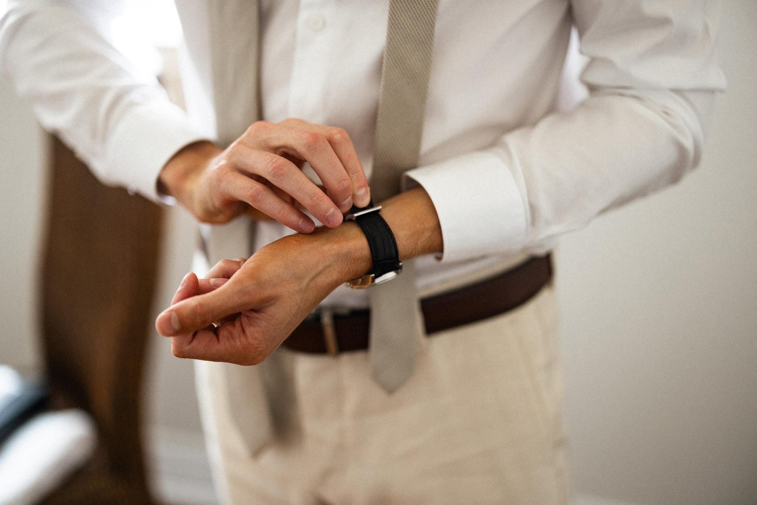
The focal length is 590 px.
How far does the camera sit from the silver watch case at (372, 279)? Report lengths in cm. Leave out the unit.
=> 45.2
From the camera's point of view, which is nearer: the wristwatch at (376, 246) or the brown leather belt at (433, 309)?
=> wristwatch
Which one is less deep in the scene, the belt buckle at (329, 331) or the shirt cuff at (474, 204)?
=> shirt cuff
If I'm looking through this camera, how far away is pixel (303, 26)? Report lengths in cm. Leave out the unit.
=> 48.9
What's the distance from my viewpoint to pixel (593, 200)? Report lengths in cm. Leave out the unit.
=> 47.8
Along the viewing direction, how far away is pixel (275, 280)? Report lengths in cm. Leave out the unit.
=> 38.8
